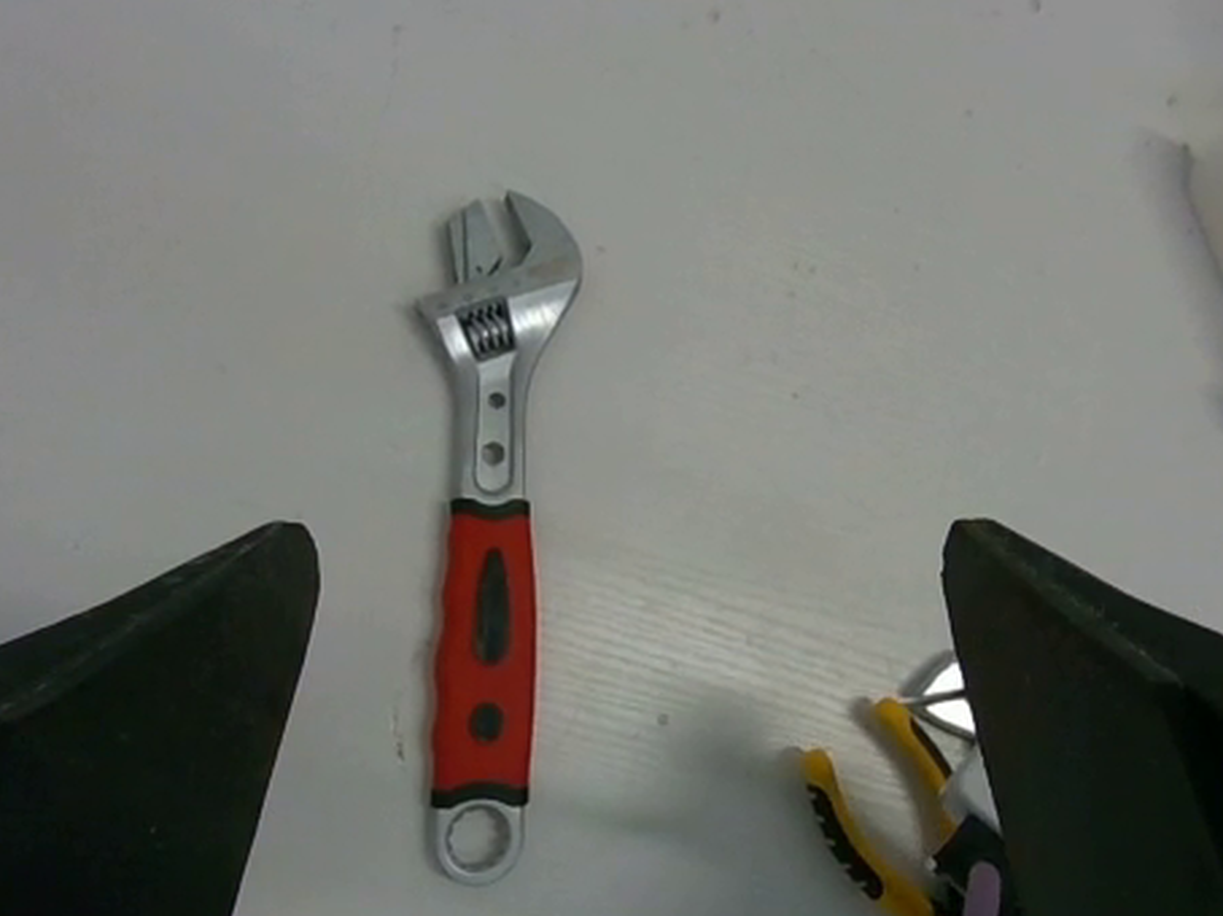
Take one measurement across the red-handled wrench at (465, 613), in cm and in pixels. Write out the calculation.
Actual span ≈ 25.0 cm
Opposite edges: (440, 866), (509, 196)
Span in pixels = √((509 − 440)² + (866 − 196)²) = 674 px
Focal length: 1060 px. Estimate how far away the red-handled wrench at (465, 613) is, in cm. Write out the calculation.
Distance from the camera = focal length × actual span ÷ span in pixels = 1060 × 25.0 ÷ 674 = 39.3 cm
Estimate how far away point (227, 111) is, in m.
0.403
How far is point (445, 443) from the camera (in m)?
0.396
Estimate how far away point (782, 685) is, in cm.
41.0
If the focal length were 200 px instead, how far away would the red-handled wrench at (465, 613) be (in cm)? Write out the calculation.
Distance from the camera = focal length × actual span ÷ span in pixels = 200 × 25.0 ÷ 674 = 7.4 cm
